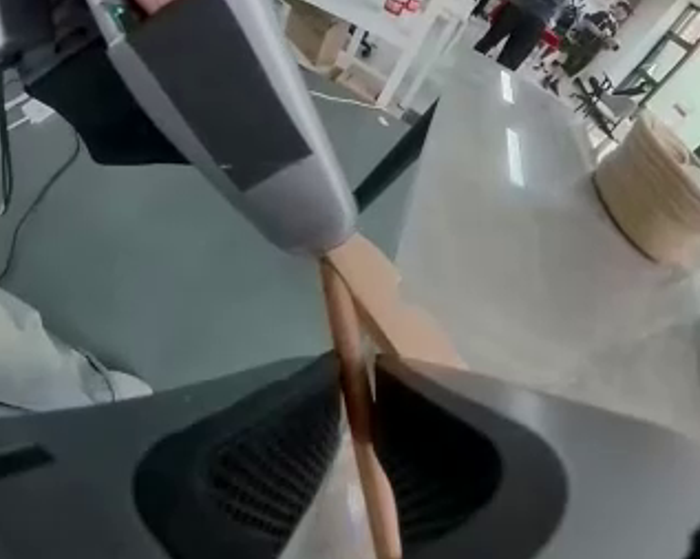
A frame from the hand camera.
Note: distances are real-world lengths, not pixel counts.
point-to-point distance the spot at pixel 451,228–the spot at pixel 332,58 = 186.2 centimeters
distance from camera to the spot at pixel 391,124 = 167.5 centimeters
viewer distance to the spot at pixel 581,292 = 21.6 centimeters
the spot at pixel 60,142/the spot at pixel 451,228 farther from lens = The spot at pixel 60,142
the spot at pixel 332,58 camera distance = 160.2 centimeters
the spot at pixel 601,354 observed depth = 19.7 centimeters
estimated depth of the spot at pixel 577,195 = 28.2 centimeters
